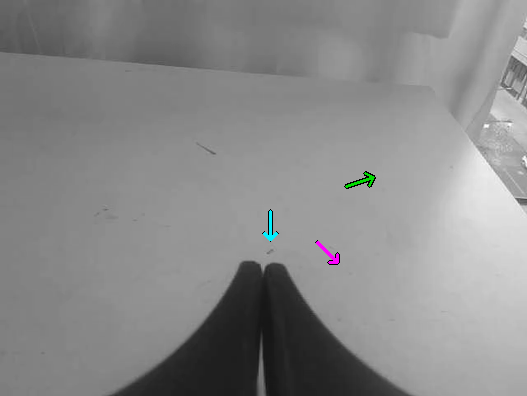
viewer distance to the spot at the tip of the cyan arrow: 35.4 cm.
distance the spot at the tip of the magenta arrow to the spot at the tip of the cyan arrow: 6.0 cm.
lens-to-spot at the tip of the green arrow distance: 43.8 cm.
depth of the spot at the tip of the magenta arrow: 33.6 cm.
